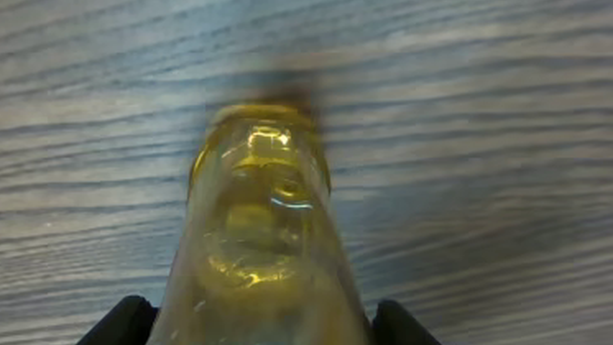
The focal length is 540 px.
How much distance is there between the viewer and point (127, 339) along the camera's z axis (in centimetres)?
8.3

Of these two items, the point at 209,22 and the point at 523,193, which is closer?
the point at 209,22

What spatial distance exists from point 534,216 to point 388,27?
0.284ft

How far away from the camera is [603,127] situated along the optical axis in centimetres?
19.3

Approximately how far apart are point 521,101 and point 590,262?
6.7 centimetres

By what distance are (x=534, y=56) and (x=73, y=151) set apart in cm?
16.5

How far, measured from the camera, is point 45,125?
18.4 centimetres

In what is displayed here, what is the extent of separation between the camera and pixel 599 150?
195 millimetres

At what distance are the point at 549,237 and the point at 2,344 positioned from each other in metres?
0.213

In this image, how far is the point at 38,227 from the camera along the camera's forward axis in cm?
19.4

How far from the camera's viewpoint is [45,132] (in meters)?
0.184

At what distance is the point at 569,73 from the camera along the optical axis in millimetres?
188

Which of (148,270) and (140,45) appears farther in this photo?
(148,270)

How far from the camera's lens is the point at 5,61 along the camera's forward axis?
0.582 feet

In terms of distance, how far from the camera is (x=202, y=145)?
186mm

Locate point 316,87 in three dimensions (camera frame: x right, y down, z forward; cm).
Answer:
(0.3, -3.0, 18.5)

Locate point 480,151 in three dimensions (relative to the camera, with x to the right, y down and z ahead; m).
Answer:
(0.061, -0.008, 0.194)

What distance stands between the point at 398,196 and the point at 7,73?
14.6 cm

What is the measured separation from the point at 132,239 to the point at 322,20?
0.105 metres

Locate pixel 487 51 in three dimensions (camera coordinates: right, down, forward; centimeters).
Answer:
(6.1, -4.1, 18.4)
